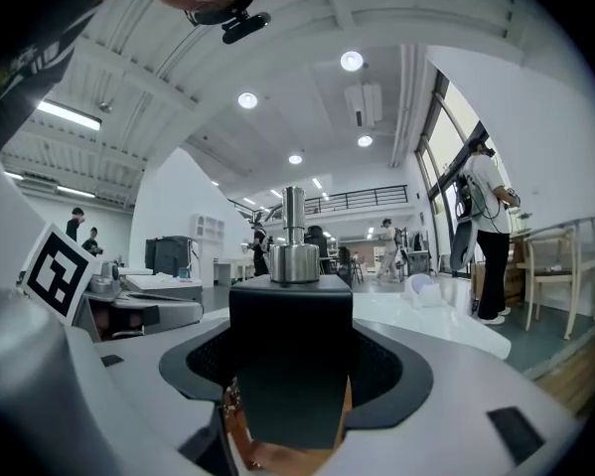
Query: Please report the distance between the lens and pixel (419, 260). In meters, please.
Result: 3.62
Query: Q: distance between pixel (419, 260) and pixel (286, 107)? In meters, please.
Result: 6.29
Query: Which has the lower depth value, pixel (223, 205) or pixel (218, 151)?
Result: pixel (223, 205)
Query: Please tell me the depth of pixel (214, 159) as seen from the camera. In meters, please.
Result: 6.18
